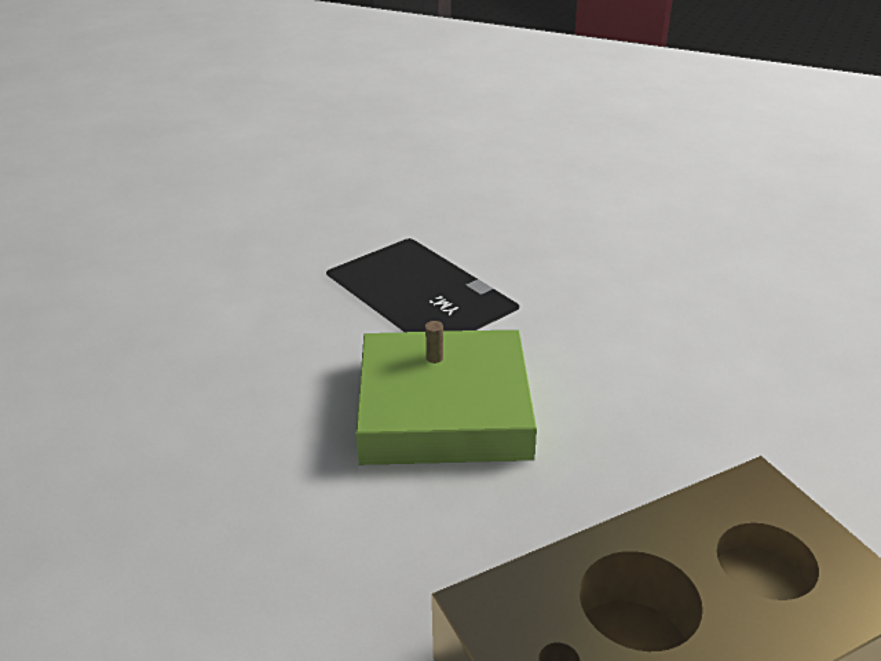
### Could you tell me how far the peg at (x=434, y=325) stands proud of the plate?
about 0.6 in

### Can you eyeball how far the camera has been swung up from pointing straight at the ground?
about 55 degrees

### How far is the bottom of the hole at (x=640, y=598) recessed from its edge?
about 0.9 in

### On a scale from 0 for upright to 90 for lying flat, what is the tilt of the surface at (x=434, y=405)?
about 90 degrees

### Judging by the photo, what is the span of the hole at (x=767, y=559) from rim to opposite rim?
about 1.1 in

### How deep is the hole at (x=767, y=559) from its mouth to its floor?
about 0.4 in

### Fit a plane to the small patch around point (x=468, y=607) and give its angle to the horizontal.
about 0 degrees

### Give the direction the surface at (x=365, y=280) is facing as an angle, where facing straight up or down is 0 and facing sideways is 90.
about 0 degrees

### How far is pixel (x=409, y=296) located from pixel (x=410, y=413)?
about 4.1 in

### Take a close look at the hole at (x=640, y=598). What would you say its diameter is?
about 1.3 in

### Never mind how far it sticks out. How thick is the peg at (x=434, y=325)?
about 0.3 in

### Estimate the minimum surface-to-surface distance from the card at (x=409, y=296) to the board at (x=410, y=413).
about 0.3 in

